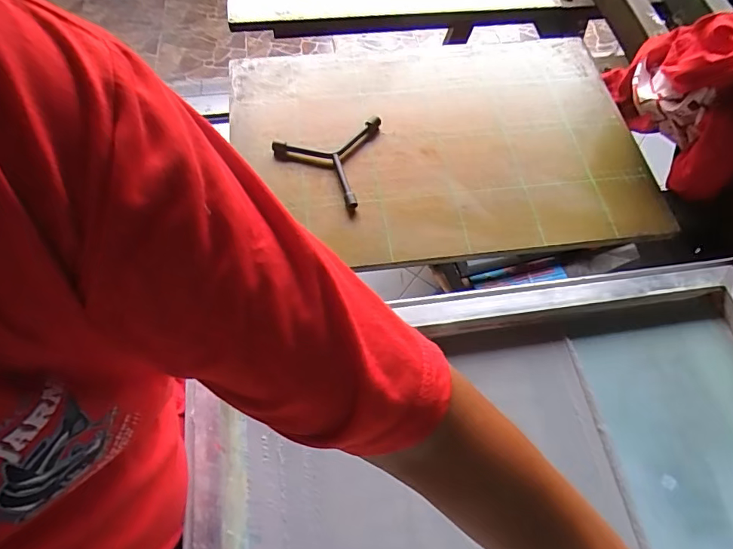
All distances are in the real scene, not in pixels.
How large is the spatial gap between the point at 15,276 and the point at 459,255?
50.0 centimetres

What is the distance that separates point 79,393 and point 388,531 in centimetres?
33.2

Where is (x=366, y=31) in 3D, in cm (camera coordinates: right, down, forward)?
(0.1, -43.4, 83.4)

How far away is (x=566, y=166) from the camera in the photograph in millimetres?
666

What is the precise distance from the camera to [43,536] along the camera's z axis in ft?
0.86

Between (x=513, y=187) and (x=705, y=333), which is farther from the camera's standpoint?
(x=513, y=187)

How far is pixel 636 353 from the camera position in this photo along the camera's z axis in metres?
0.53

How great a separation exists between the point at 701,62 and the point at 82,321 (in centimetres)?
71.2

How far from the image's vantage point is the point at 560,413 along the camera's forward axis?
19.86 inches

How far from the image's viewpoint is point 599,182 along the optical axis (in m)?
0.67

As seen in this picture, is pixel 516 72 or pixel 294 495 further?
pixel 516 72

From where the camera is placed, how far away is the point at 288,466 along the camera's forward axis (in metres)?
0.47

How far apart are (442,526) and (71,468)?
0.35 metres

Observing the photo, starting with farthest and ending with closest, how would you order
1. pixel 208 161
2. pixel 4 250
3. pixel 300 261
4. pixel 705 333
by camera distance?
pixel 705 333 → pixel 300 261 → pixel 208 161 → pixel 4 250

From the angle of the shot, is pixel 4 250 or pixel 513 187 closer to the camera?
pixel 4 250

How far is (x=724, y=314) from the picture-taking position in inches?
22.13

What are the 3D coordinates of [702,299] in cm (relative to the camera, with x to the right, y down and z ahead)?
(41.1, 3.0, 57.2)

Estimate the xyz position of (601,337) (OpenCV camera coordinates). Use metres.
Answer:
(0.276, 0.074, 0.550)

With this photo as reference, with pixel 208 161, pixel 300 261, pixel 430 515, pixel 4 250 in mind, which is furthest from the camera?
pixel 430 515

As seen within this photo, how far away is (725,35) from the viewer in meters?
0.60

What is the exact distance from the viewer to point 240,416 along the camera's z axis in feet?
1.62

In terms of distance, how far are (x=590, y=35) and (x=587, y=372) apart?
7.161ft

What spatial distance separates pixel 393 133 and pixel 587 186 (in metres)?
0.28
